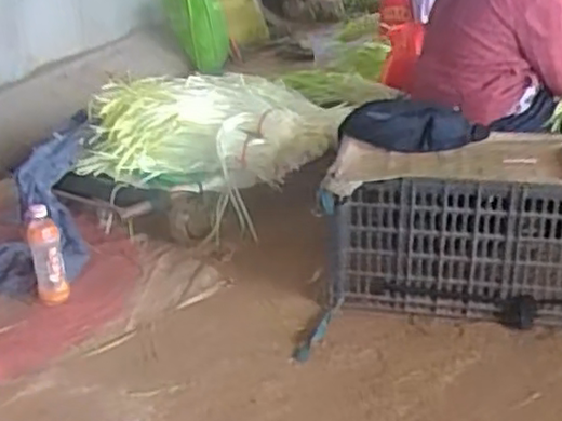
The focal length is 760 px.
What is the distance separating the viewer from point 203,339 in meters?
1.553

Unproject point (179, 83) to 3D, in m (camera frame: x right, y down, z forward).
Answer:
(-0.265, -0.332, 1.985)

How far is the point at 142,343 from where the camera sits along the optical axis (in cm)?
154.2

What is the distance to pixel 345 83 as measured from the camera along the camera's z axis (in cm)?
252.0

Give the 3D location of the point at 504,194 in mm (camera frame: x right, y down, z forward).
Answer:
(431, -30, 1485)

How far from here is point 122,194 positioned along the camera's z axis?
6.248 feet

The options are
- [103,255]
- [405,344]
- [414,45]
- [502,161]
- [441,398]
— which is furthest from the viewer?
[414,45]

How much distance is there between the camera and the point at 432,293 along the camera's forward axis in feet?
5.162

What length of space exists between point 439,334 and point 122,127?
0.935m

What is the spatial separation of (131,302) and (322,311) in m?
0.417

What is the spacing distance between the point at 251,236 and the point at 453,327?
54.5 cm

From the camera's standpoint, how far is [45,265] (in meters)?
1.641

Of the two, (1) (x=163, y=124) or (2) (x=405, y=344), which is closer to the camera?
(2) (x=405, y=344)

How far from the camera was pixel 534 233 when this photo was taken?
149.8 centimetres

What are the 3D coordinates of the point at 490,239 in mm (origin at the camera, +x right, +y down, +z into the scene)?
(414, 57, 1521)

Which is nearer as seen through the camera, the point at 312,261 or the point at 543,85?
the point at 312,261

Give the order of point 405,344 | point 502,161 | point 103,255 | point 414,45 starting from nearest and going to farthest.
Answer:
1. point 405,344
2. point 502,161
3. point 103,255
4. point 414,45

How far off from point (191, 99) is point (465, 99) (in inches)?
26.81

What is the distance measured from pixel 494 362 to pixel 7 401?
0.900 metres

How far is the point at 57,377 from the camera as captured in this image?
4.676 feet

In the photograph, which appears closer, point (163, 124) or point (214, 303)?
point (214, 303)

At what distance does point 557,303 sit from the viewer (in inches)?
60.20

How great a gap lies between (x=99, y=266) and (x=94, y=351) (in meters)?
0.384
